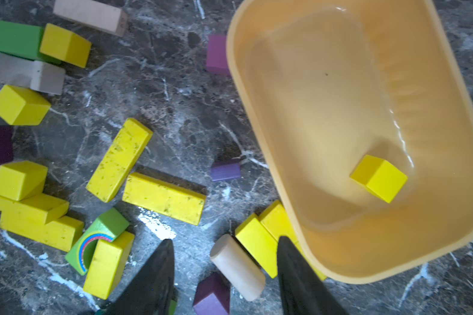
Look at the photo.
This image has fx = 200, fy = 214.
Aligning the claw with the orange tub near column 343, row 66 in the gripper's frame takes thirteen centimetres to the right and five centimetres up.
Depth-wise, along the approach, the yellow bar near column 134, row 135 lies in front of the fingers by fourteen centimetres.
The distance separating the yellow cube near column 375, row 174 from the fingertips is eighteen centimetres.
